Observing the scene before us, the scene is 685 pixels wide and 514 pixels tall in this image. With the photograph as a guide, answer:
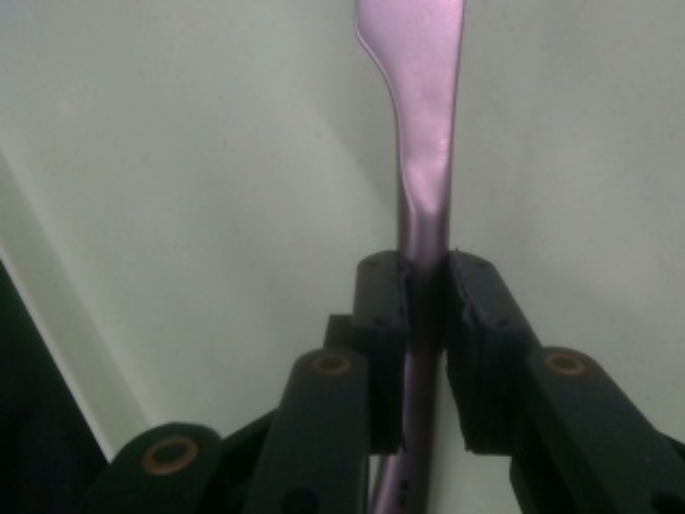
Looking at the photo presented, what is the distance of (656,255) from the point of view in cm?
11.7

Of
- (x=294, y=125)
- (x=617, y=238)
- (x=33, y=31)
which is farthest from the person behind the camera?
(x=33, y=31)

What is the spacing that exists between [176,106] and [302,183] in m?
0.051

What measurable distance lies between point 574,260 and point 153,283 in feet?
0.424

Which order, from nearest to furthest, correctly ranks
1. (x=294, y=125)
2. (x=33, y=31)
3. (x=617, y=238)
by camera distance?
1. (x=617, y=238)
2. (x=294, y=125)
3. (x=33, y=31)

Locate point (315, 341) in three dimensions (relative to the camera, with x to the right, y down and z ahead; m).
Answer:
(-0.008, 0.025, 0.141)

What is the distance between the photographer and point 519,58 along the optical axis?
5.03 inches

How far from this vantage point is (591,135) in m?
0.122

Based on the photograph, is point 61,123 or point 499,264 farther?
point 61,123

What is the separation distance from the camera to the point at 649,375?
116 mm

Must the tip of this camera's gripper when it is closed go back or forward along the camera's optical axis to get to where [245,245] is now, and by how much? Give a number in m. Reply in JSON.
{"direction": "forward", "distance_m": 0.037}

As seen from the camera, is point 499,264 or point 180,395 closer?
point 499,264

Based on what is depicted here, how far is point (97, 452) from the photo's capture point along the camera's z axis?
0.165 meters

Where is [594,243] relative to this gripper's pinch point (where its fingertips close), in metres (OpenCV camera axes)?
(0.050, -0.010, 0.010)

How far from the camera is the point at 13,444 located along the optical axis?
0.565 ft

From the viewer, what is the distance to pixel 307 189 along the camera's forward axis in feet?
0.470

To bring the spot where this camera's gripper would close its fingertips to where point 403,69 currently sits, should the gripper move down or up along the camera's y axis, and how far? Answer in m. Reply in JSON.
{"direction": "up", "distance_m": 0.040}

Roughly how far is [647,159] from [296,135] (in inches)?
3.94

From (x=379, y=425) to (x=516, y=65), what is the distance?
10.7 cm

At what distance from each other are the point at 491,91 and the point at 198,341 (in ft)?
0.384

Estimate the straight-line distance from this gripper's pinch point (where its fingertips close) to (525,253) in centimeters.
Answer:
3.7

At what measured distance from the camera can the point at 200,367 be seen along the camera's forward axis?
15.1cm

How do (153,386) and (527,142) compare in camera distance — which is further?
(153,386)

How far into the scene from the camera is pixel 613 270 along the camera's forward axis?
12.0 cm

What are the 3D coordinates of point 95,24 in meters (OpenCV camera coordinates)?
(-0.083, -0.079, 0.164)

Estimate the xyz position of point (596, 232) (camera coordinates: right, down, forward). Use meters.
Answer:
(0.069, -0.007, 0.121)

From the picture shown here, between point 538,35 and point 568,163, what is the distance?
3.8 cm
